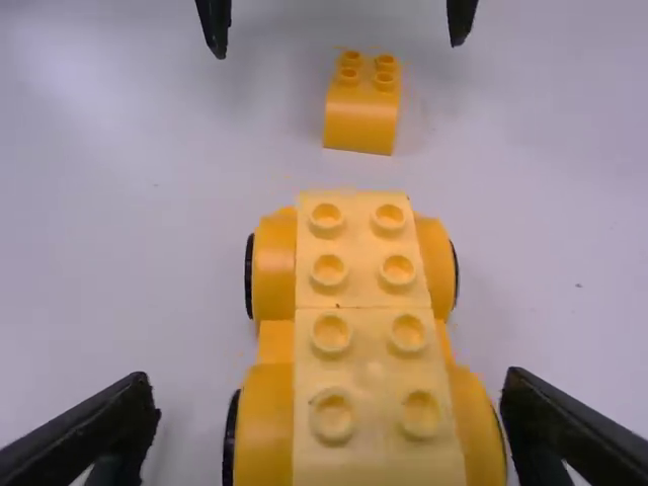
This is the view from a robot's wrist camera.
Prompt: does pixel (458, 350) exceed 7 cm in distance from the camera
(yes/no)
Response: yes

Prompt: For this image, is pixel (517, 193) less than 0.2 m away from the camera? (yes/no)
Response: yes

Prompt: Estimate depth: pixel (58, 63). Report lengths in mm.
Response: about 217 mm

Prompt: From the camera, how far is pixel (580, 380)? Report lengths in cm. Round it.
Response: about 12 cm

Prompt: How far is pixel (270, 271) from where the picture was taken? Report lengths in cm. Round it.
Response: about 10 cm

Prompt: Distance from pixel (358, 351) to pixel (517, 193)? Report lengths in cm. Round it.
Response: about 13 cm

